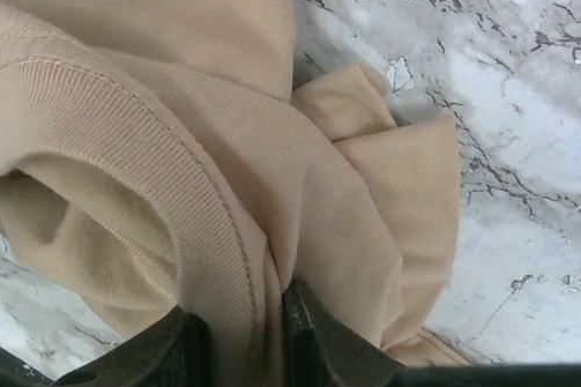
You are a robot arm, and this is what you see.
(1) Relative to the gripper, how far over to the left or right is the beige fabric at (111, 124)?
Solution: 2.9 centimetres to the left or so.
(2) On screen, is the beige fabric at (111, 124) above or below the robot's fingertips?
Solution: In the image, the beige fabric at (111, 124) is above the robot's fingertips.
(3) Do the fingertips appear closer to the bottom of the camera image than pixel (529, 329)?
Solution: No.
